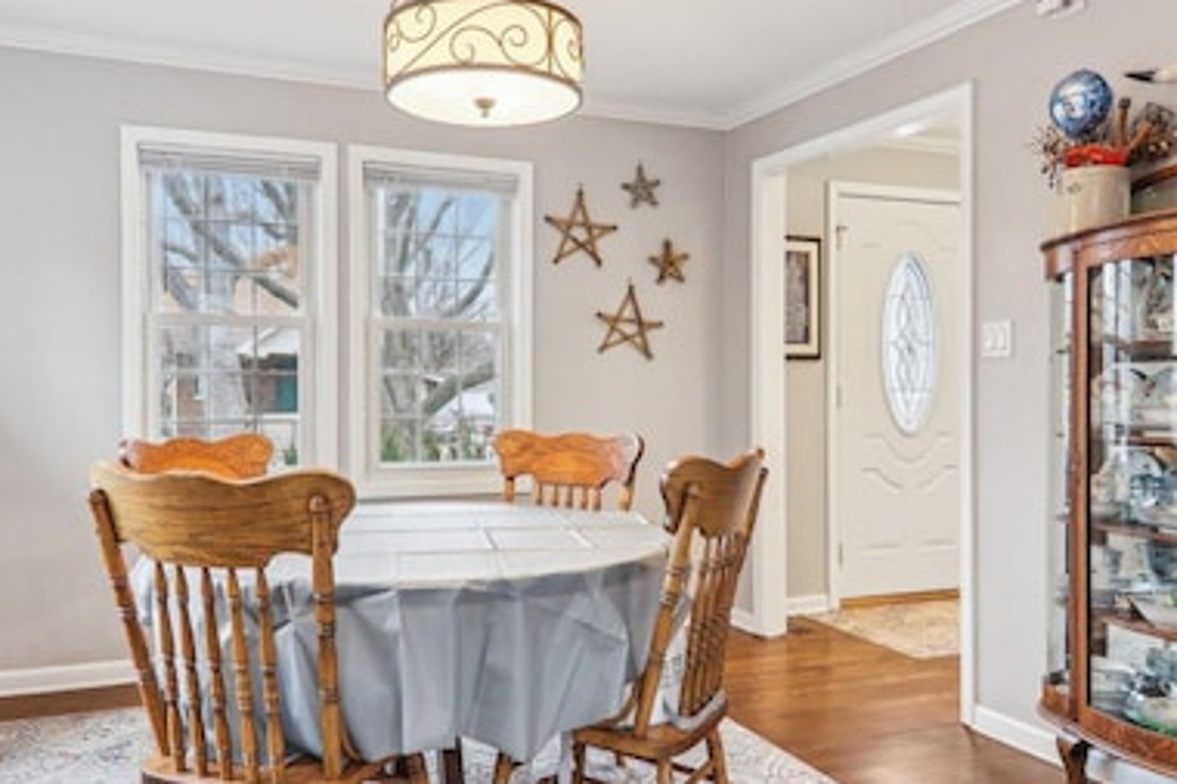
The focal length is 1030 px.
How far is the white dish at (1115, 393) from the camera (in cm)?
270.5
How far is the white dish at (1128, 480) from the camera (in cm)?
270.1
